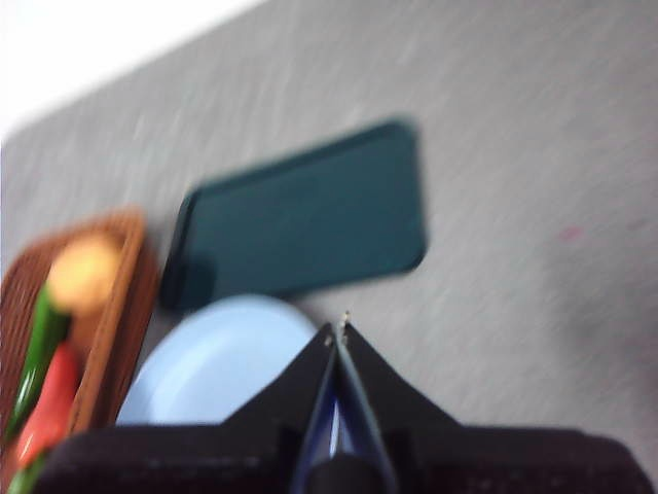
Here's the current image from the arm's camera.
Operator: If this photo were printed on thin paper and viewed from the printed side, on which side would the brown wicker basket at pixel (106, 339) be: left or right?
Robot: Left
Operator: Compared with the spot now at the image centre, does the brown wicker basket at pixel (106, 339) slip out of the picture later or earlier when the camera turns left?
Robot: Later
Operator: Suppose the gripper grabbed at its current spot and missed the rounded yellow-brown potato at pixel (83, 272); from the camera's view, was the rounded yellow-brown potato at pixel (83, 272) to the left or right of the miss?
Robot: Left
